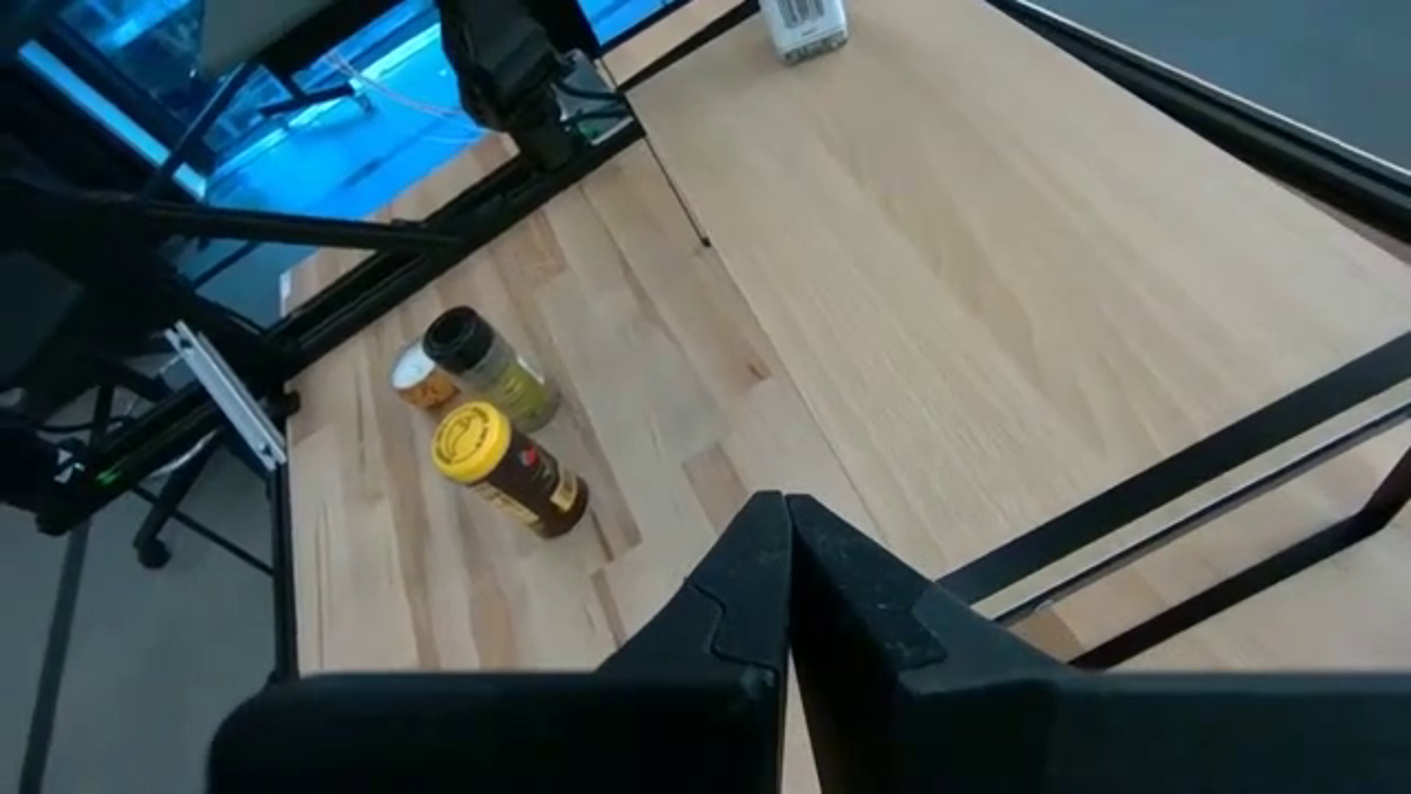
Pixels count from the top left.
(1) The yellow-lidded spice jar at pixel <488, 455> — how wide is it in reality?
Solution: That'd be about 4.3 cm.
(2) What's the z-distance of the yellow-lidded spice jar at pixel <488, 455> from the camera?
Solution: Looks like 41.1 cm.
